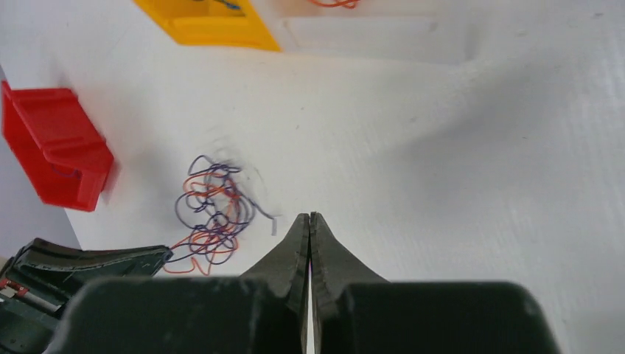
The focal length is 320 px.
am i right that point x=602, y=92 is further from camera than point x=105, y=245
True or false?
false
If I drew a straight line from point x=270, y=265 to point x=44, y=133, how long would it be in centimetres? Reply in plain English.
The distance is about 50.5 cm.
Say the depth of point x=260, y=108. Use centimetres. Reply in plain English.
Estimated at 29.4 cm.
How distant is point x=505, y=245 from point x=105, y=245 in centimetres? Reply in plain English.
Just about 66.7 cm.
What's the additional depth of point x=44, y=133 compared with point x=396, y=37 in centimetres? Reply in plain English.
25.7 cm farther.
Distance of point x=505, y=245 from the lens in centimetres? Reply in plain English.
Looks like 20.8 cm.
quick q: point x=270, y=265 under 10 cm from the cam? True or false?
true
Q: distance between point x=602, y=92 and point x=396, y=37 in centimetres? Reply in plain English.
It's about 10.9 cm.
